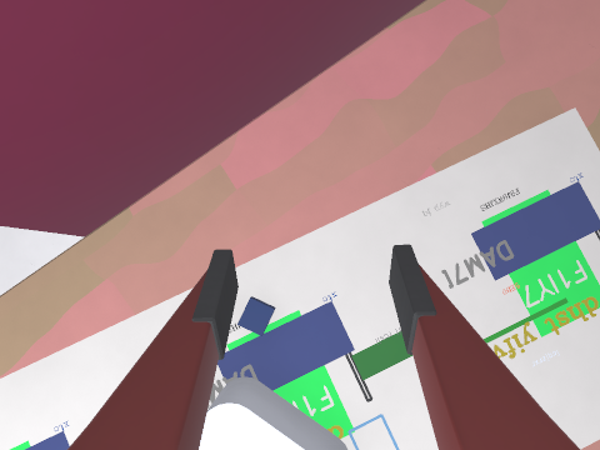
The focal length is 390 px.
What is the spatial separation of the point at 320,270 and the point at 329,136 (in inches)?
4.60

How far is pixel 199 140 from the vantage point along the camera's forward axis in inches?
36.49

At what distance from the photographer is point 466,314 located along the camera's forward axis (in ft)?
1.053

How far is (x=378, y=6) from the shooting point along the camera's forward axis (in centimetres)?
90.3

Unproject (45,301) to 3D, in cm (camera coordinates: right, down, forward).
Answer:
(-21.1, 6.4, 33.1)

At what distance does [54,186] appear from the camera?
726 mm

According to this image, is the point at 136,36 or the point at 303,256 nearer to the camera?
the point at 303,256

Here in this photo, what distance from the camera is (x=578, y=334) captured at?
317 millimetres

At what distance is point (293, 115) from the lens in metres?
0.343

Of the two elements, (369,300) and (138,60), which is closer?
(369,300)

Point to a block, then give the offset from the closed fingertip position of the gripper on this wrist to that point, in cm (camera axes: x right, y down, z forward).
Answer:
(256, 315), offset (-3.8, 6.2, 20.8)

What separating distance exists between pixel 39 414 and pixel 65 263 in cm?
12.2

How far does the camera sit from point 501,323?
0.320 m

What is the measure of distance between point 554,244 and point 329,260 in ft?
0.635

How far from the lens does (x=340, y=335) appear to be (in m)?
0.322

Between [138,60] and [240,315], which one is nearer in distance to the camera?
[240,315]

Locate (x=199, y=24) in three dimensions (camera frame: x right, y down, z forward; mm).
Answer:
(-151, -303, 593)

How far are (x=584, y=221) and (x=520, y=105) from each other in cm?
11.5
